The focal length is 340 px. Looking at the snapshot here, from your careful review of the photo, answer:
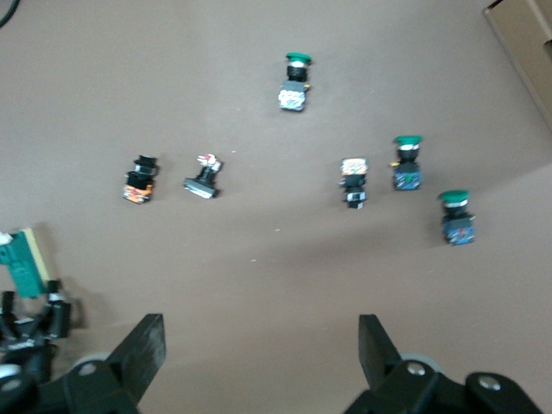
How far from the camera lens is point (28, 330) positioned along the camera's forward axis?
0.57 meters

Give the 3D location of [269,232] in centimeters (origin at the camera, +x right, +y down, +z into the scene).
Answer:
(-1.4, 4.0, 55.3)

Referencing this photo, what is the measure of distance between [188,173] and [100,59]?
0.23 m

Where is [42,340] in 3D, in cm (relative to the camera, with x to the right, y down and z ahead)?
(-40.1, 22.5, 56.3)

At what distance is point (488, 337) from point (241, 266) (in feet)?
1.40

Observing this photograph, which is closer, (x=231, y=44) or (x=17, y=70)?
(x=231, y=44)

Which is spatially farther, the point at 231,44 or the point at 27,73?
the point at 27,73

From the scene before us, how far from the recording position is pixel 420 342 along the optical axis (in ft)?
1.84

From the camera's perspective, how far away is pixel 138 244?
58.3 cm

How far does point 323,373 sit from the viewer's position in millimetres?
591

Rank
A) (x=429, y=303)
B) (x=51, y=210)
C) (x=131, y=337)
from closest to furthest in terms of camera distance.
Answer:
(x=131, y=337) < (x=429, y=303) < (x=51, y=210)

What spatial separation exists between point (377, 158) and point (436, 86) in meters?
0.13

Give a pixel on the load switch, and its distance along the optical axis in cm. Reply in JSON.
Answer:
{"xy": [21, 261], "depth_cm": 57.6}

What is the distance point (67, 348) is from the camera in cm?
63.9

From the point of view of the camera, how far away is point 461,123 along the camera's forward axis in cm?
49.1

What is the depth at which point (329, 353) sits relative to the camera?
583 mm

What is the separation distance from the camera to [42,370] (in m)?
0.56

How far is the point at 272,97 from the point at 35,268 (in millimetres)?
514
